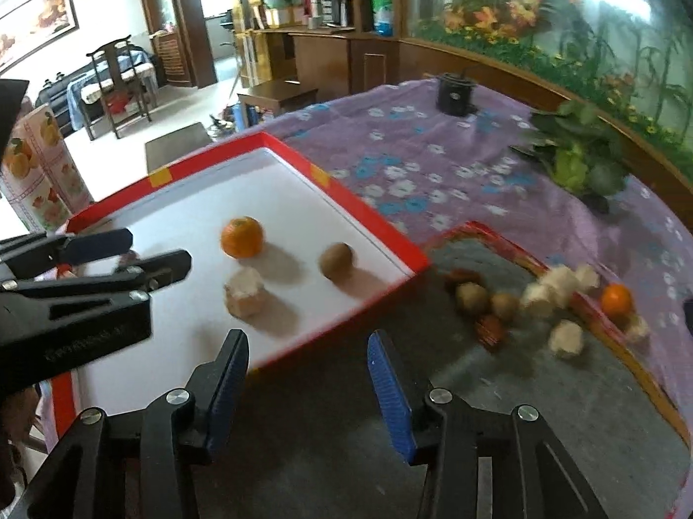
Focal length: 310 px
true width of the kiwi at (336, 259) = 2.4 centimetres
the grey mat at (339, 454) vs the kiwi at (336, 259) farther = the kiwi
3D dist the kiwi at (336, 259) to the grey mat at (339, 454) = 12.0 centimetres
